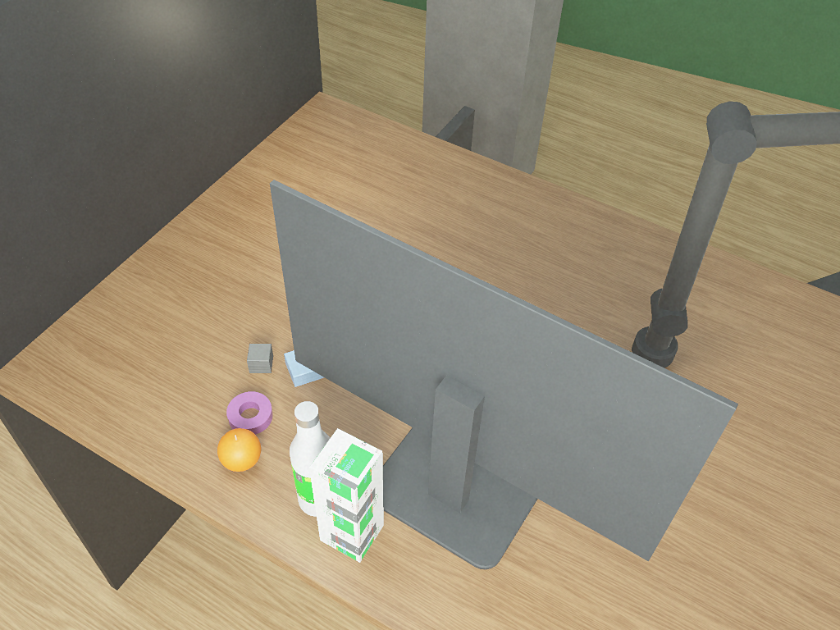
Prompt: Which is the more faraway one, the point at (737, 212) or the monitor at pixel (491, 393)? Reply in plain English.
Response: The point at (737, 212) is deeper.

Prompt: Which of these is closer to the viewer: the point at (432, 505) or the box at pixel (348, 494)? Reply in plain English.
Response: The box at pixel (348, 494) is in front.

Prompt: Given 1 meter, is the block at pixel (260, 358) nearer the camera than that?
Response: no

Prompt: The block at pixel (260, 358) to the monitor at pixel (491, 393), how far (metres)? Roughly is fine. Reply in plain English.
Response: About 0.5 meters.

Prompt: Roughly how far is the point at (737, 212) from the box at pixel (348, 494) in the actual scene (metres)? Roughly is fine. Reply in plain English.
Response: Roughly 2.3 meters.

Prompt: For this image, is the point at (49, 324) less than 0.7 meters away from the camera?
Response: no

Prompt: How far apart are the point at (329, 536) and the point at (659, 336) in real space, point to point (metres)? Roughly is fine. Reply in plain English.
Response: About 0.6 meters.

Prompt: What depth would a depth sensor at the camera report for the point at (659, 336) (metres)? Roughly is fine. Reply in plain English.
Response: Close to 1.3 meters.

